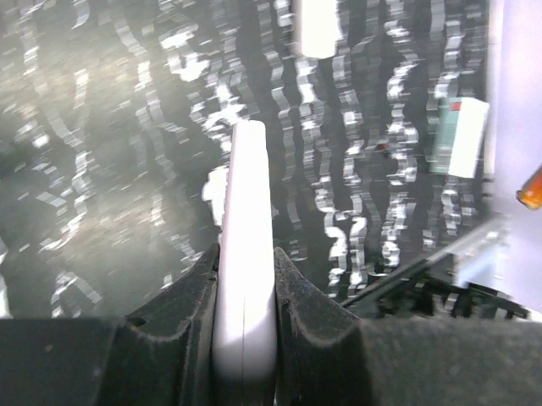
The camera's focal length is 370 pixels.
When you look at this photo, can you tell me which of the two, the surface at (71, 133) or the surface at (367, 287), is positioned farther away from the camera that took it? Format: JSON
Answer: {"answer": "surface at (367, 287)"}
If you stretched a string from the surface at (504, 95) straight to the surface at (367, 287), how long would it be, in mm? Format: JSON
Answer: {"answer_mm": 449}
How much farther away does the surface at (451, 237) sit than the surface at (24, 113), in mm? Format: JSON
Answer: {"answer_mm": 388}
Find the distance between the surface at (71, 133) and the surface at (451, 237). Give it in mm. Format: JSON
Answer: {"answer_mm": 601}
